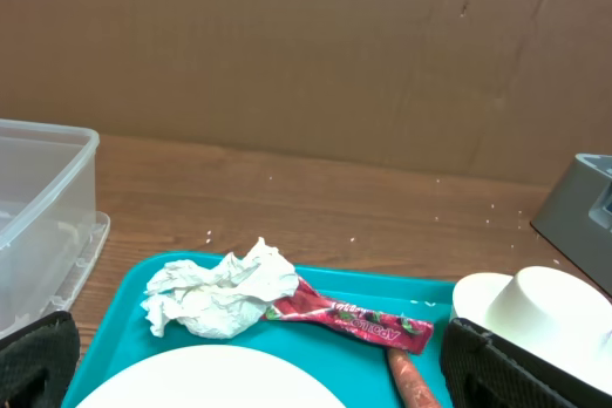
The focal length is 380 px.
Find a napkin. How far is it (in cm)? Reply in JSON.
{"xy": [217, 298], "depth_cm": 27.5}
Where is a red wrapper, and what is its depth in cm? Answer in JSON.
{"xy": [392, 331], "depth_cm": 28.4}
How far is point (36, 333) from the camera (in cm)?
7.8
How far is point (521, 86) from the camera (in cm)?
55.7
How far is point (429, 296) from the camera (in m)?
0.355
